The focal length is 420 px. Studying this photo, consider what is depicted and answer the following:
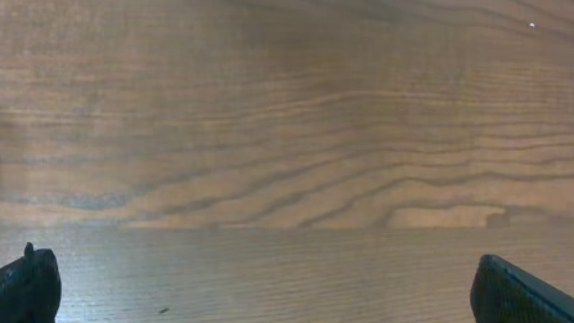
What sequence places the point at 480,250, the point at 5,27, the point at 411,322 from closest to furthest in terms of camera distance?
the point at 5,27
the point at 411,322
the point at 480,250

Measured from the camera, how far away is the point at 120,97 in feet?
1.07

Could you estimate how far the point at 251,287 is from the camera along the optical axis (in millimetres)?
345

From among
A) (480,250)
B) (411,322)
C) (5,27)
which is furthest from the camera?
(480,250)

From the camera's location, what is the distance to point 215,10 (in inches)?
13.85

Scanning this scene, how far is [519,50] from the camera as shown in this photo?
1.427ft

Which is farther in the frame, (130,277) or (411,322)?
(411,322)

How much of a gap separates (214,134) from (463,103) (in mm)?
245

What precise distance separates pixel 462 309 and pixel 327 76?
0.24 metres

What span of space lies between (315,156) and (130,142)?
0.15 metres

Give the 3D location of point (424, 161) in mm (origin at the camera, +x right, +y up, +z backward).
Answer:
(127, 1, -396)

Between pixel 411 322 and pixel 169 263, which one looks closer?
pixel 169 263

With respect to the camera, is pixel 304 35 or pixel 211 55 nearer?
pixel 211 55

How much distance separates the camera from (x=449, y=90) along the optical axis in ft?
1.34

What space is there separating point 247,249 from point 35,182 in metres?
0.17

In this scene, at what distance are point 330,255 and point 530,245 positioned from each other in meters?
0.21

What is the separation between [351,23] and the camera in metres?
0.39

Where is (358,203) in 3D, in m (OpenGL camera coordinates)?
(0.062, -0.037, -0.375)

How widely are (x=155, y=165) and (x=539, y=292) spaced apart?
0.29 meters

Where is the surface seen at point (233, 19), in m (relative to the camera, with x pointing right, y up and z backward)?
(-0.047, 0.124, -0.356)

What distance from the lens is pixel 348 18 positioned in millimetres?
385

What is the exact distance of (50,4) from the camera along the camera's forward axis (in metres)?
0.32

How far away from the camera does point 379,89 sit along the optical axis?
388 mm
